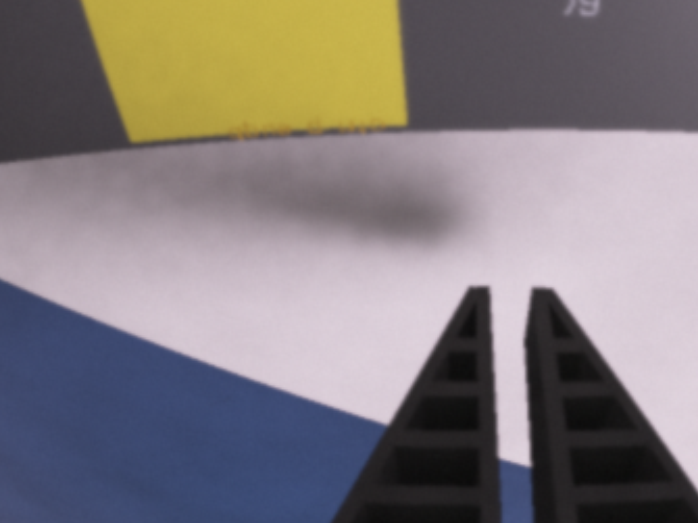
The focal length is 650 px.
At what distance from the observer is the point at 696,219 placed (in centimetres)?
11.1

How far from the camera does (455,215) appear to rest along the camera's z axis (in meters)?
0.12

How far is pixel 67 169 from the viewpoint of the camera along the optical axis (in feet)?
0.40

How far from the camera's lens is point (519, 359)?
147mm

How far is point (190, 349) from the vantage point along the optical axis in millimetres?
159

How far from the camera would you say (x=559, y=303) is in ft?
0.32

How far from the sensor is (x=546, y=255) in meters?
0.12
